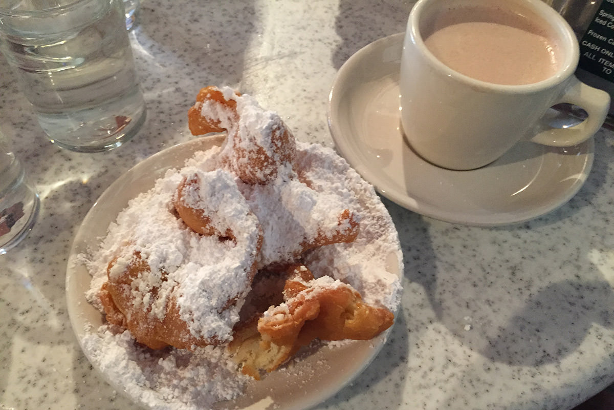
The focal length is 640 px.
[request] What's the z-distance of the white saucer from the camera (inches)?
[reply] Approximately 14.0 inches
[request] Need the farther of the fried dough pastry at (190, 277) and the coffee foam from the camera.
[reply] The coffee foam
[request] Is the separation between pixel (249, 263) and the camera under 20 inches? Answer yes or no.
[reply] Yes
